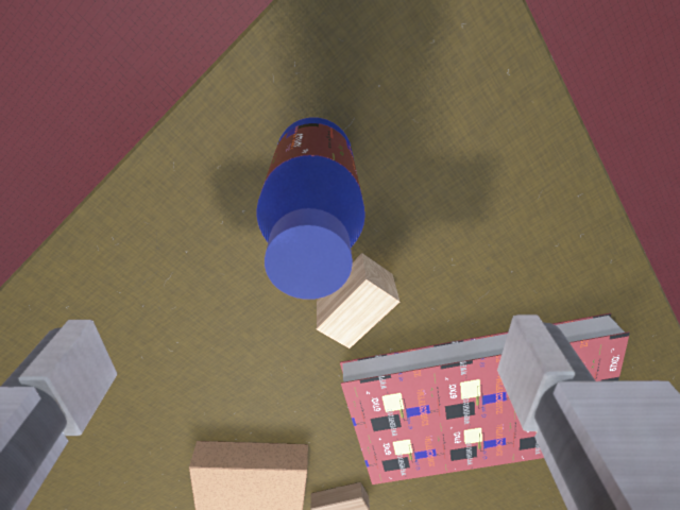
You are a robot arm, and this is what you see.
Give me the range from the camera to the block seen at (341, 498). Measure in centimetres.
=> 41.7 cm.
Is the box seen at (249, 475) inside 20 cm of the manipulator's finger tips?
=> No.
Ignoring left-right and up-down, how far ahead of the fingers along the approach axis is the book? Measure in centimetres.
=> 13.6 cm.
